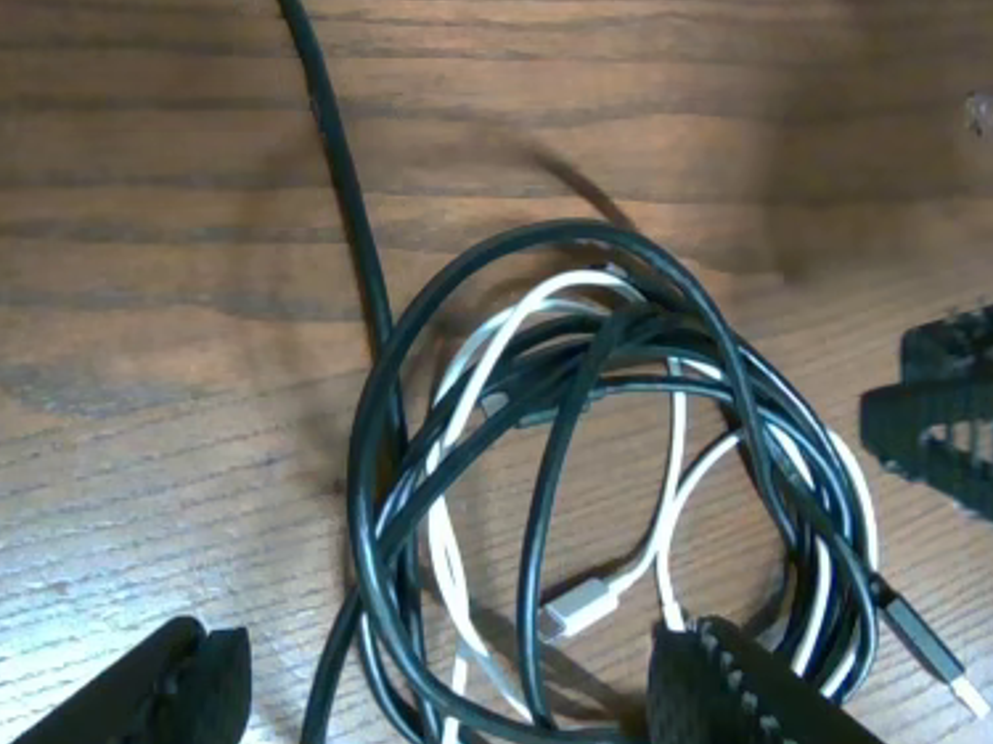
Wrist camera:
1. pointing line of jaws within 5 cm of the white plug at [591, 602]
No.
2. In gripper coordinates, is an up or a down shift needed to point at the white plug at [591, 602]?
Down.
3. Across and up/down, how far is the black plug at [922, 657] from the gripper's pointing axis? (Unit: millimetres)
Right by 161 mm; down by 145 mm.
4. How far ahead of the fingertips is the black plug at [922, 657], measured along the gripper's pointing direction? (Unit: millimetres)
147 mm.
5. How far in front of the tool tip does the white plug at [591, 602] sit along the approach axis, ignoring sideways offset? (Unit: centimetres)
10.4 cm.
